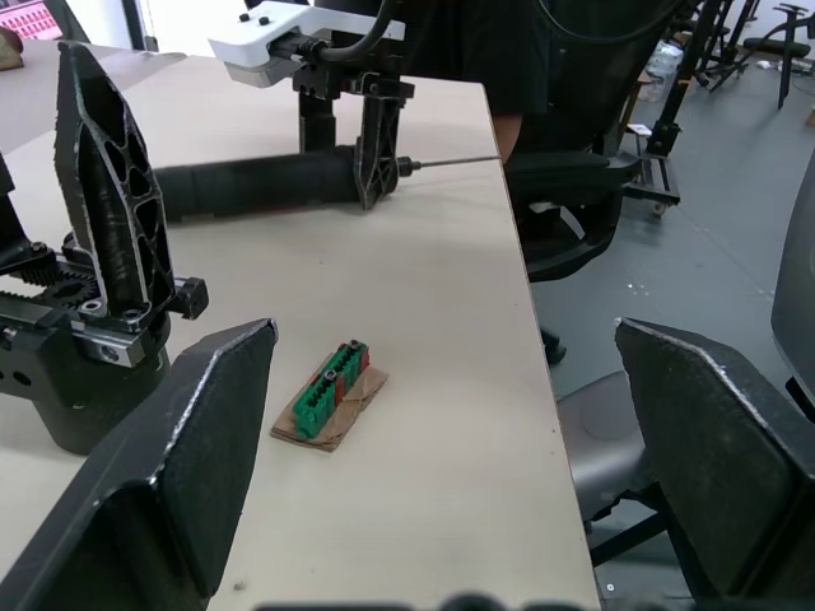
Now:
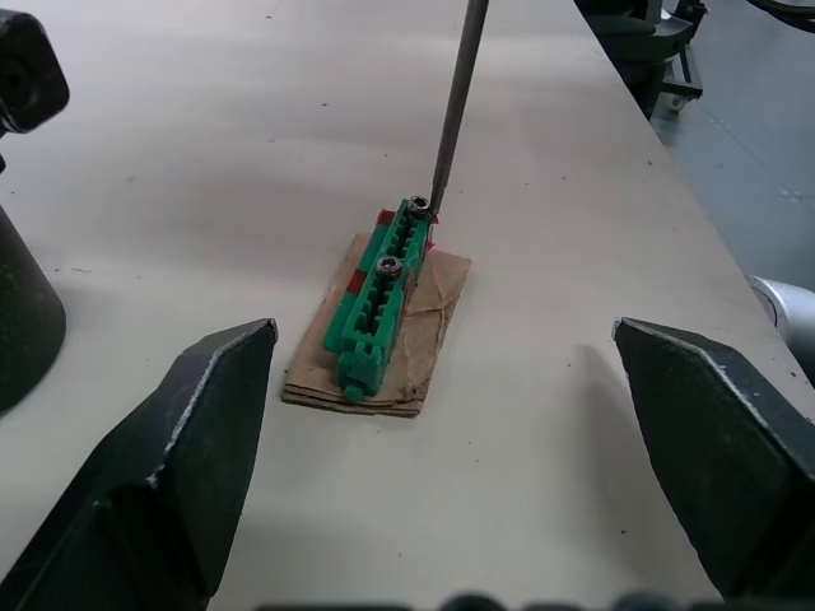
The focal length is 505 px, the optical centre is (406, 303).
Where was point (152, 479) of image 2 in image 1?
on the gripper
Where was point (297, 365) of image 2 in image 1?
[280, 419]
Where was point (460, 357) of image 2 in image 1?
[364, 422]
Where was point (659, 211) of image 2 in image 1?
[504, 340]
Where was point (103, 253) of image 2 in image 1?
hidden
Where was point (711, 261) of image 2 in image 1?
[524, 372]
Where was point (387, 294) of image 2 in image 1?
[327, 389]
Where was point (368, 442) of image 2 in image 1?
[310, 462]
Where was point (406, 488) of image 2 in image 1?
[326, 482]
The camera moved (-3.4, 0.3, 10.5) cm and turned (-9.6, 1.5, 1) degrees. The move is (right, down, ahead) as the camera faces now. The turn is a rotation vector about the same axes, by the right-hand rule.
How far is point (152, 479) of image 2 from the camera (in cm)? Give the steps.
In image 1: it moves with the camera, so can't triangulate
Depth by eye ~ 5.6 cm
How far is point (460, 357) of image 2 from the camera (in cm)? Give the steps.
In image 1: (364, 422)
Lens distortion: small
Corrected for the turn = (364, 422) rotated by (9.6, -1.5, -1) degrees = (353, 336)
Parallax in x = 353 - 460 = -107 px
Pixels from centre = 353 - 406 = -53 px
Depth = (focal length * move right - pixels from centre * move ahead) / parallax = (505 * (-3.4) - (-53) * 10.5) / (-107) = (-1717 - (-556.5)) / (-107) = -1160.5 / (-107) = 10.8 cm
